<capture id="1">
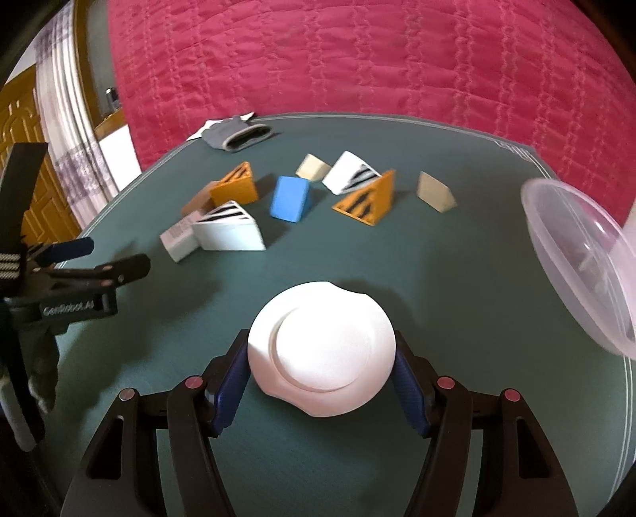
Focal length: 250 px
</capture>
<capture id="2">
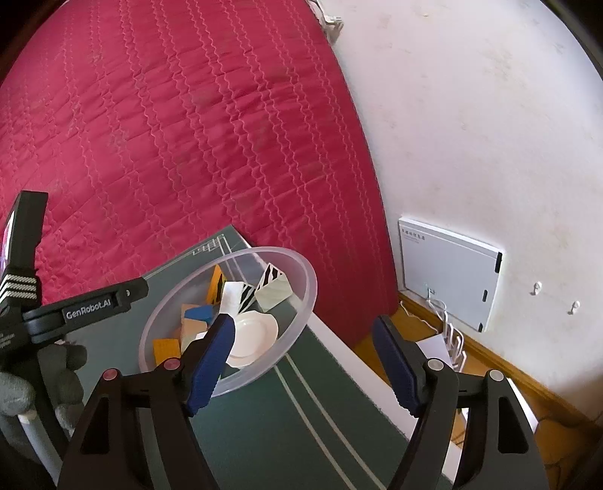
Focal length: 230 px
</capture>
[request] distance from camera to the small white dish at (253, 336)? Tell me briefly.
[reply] Around 20.1 cm.
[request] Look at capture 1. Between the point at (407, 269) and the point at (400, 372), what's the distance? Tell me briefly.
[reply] Approximately 8.5 cm.
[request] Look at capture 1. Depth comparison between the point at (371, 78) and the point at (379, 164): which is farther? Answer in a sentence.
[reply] The point at (371, 78), it's more distant.
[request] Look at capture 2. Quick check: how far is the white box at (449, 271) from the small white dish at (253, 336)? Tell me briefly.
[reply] Somewhere around 68.9 cm.
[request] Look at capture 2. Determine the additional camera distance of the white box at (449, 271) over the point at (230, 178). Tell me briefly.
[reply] Something like 9.5 cm.
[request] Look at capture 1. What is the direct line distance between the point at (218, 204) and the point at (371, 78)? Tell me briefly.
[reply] Straight line: 40.7 cm.
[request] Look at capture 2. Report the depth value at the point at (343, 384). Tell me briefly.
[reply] 15.4 cm, roughly.
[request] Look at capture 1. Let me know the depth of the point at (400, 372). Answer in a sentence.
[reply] It's roughly 9.0 cm from the lens.
